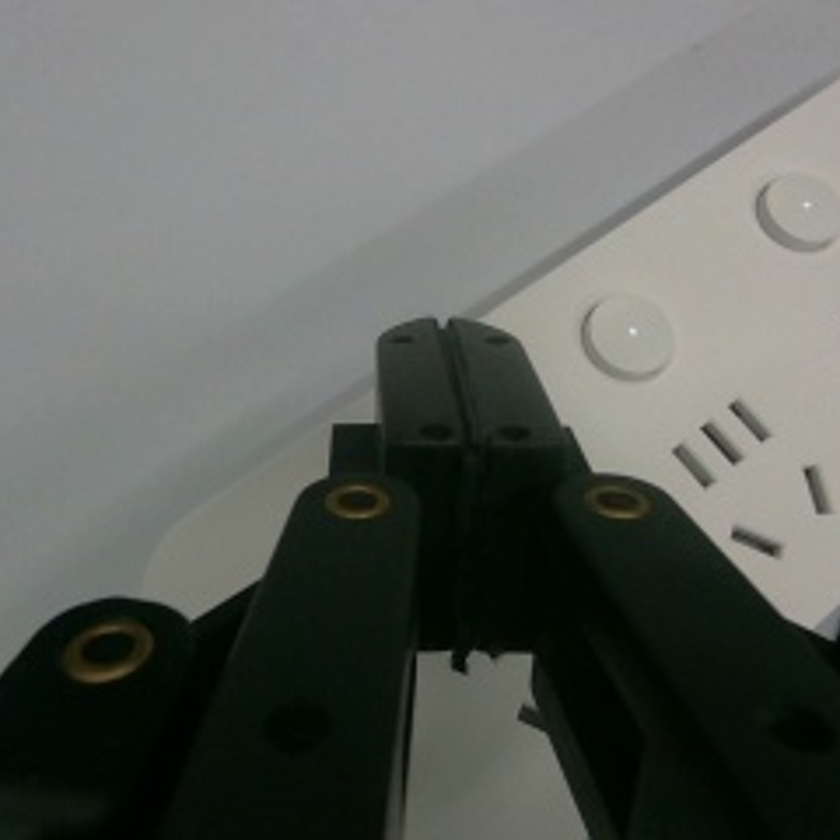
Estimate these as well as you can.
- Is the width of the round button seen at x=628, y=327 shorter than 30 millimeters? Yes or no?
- Yes
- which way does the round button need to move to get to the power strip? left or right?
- Right
